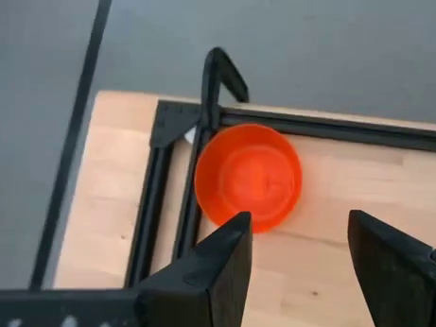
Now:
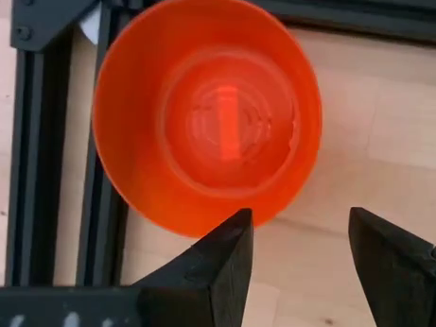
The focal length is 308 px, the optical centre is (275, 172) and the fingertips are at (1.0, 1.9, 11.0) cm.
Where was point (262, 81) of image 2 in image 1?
[274, 160]
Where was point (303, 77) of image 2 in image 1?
[293, 157]
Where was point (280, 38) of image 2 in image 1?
[284, 142]
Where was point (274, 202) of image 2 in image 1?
[277, 221]
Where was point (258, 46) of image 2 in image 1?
[272, 145]
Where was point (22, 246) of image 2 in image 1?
[138, 256]
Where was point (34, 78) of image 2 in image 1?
[158, 161]
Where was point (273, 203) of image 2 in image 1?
[278, 221]
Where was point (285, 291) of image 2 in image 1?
[288, 275]
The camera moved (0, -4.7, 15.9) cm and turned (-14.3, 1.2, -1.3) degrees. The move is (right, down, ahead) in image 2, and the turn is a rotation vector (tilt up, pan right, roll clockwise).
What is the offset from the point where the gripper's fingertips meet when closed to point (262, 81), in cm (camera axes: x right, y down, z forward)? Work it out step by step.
In image 1: (274, 160)
Lens distortion: small
With the camera's turn undone = (274, 160) rotated by (14.3, -1.2, 1.3) degrees = (269, 80)
Shift in x = 269 - 262 = 7 px, too small to triangulate
Estimated depth ≈ 17.5 cm
Right of the camera = (x - centre x) · depth / focal length = (262 - 275) · 17.5 / 308 = -0.7 cm
Down from the camera = (y - centre y) · depth / focal length = (81 - 172) · 17.5 / 308 = -5.2 cm
From the fingertips = (right, down, depth) - fingertips = (-0.7, -5.2, 17.5) - (1.0, 1.9, 11.0) = (-1.7, -7.1, 6.5) cm
Between the fingers? no
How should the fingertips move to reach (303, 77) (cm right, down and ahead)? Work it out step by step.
In image 1: (293, 157)
Lens distortion: small, but the shift is too small to rely on once the turn is undone
Estimated depth ≈ 15.5 cm
Right of the camera = (x - centre x) · depth / focal length = (303 - 275) · 15.5 / 308 = 1.4 cm
Down from the camera = (y - centre y) · depth / focal length = (77 - 172) · 15.5 / 308 = -4.8 cm
From the fingertips = (right, down, depth) - fingertips = (1.4, -4.8, 15.5) - (1.0, 1.9, 11.0) = (0.4, -6.7, 4.5) cm
Between the fingers? no
